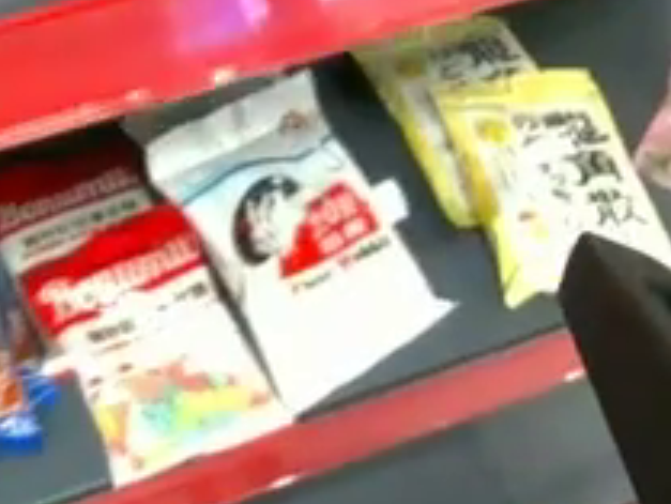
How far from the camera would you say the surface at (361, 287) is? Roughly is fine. Approximately 0.73 meters
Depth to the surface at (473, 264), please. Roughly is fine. Approximately 0.79 meters
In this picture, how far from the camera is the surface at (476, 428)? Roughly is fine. Approximately 1.17 meters
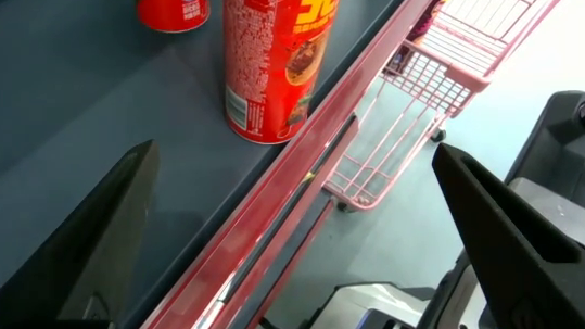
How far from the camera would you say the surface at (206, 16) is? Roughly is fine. Approximately 0.32 meters
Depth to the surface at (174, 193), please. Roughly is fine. Approximately 0.24 meters
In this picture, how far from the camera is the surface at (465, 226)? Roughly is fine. Approximately 0.11 meters
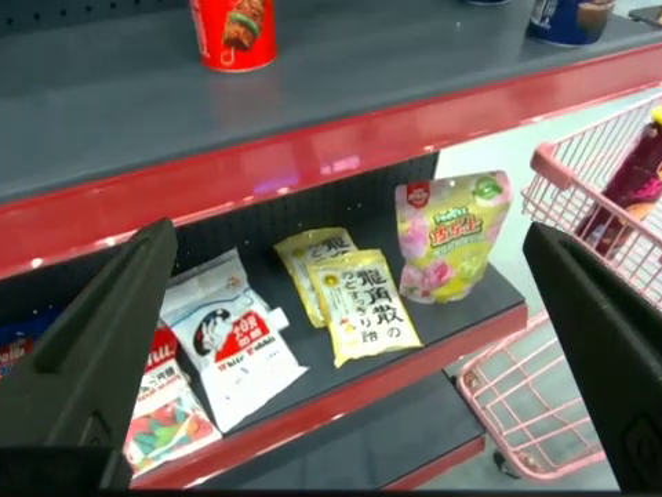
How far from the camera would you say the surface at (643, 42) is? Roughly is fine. Approximately 0.41 meters
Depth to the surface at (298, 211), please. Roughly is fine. Approximately 0.77 meters
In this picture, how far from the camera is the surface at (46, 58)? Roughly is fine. Approximately 0.40 meters
